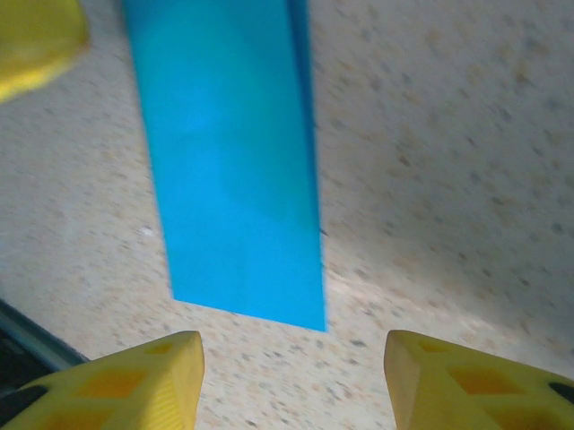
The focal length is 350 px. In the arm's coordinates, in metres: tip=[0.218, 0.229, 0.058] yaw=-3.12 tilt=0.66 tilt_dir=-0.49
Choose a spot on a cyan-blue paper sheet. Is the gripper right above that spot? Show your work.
Cyan-blue paper sheet: pixel (224, 64)
Where the gripper would land: (364, 293)
Offset right in the picture ≈ -0.064 m
Offset up in the picture ≈ 0.091 m
Picture right, in the arm's axes = (cos(yaw), sin(yaw)) = (cos(-3.12), sin(-3.12)) = (-1.000, -0.022)
Picture up, in the arm's axes = (-sin(yaw), cos(yaw)) = (0.022, -1.000)
Move = offset right × picture right + offset up × picture up = -0.064 × (-1.000, -0.022) + 0.091 × (0.022, -1.000) = (0.066, -0.090) m
New position = tip + move = (0.218, 0.229) + (0.066, -0.090) = (0.284, 0.139) m
Distance to move = √(0.066² + (-0.090)²) = 0.112 m
Lined up (within 0.02 m)? 0.112 ≥ 0.02, so no
